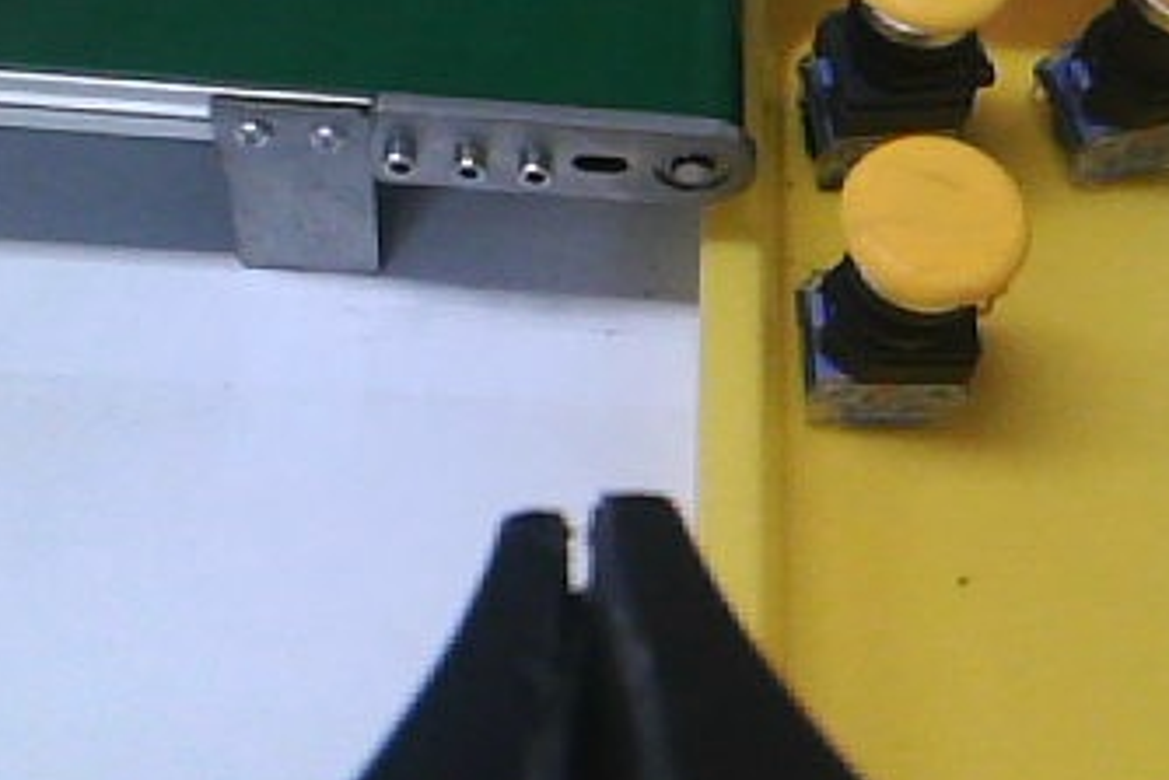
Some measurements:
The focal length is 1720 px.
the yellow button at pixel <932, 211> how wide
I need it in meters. 0.036m
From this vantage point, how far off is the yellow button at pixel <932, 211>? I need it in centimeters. 33.9cm
